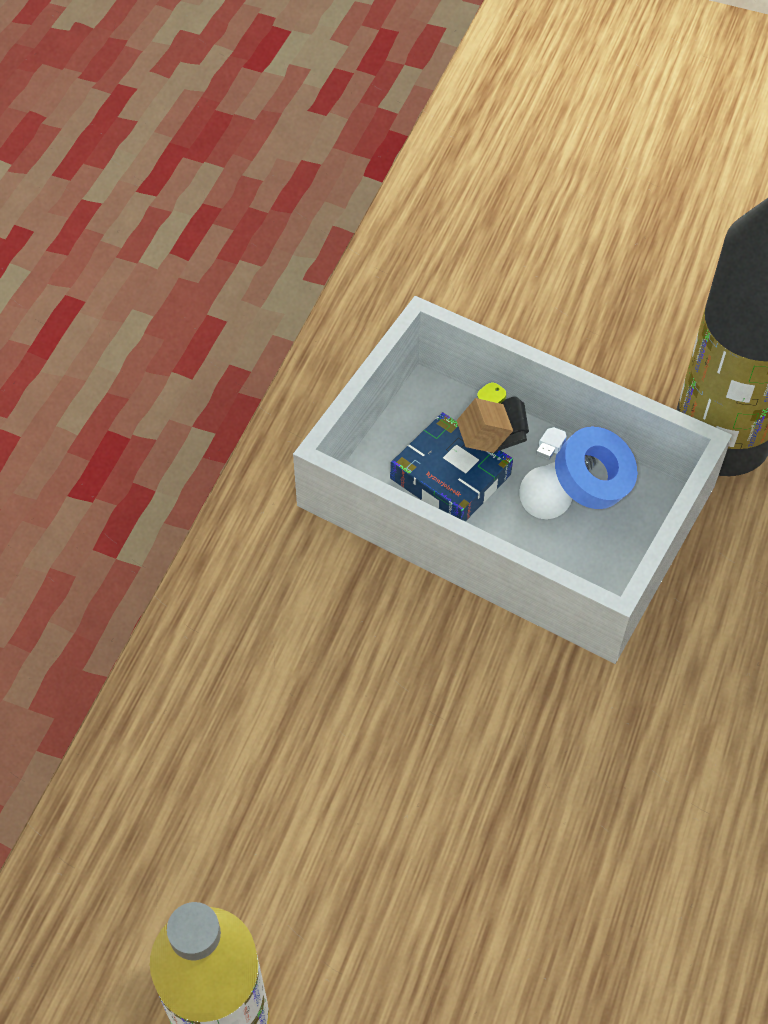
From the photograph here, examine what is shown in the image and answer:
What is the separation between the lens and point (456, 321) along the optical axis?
1256 millimetres

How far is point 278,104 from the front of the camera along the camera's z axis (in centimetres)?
289.5

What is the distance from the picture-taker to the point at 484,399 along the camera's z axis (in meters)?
1.233

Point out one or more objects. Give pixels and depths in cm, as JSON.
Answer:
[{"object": "bottle", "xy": [208, 969], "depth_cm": 85.0}]

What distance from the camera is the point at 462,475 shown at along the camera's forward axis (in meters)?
1.221

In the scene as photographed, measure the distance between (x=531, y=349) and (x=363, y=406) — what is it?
15.2 centimetres

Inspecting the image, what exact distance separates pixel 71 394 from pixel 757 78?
1346 millimetres

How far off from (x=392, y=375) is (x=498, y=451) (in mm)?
118

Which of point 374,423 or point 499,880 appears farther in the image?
point 374,423

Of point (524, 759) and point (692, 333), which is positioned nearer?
point (524, 759)

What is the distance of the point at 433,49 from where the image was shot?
9.817 ft

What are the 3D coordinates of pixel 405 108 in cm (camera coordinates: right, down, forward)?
(4.3, -80.6, 289.1)

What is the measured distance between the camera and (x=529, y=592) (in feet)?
3.747

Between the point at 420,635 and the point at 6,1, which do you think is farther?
the point at 6,1

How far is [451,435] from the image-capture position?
124.5 centimetres

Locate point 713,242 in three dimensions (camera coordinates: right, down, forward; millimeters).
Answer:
(322, -263, 1414)

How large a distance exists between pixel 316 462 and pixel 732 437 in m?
0.350

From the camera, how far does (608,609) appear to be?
1.099 m
